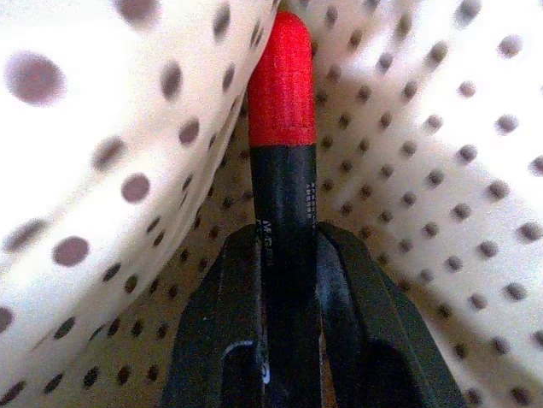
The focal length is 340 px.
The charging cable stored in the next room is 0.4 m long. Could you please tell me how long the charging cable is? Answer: The charging cable is 0.4 m long.
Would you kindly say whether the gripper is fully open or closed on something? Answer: Closed on an object
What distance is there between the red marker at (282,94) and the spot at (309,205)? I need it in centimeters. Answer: 2.9
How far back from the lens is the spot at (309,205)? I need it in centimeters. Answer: 9.0
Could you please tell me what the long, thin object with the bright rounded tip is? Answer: A marker or pen
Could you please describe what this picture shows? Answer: A dark gripper holds a black marker with a red end, surrounded by a white surface covered in dark dots.
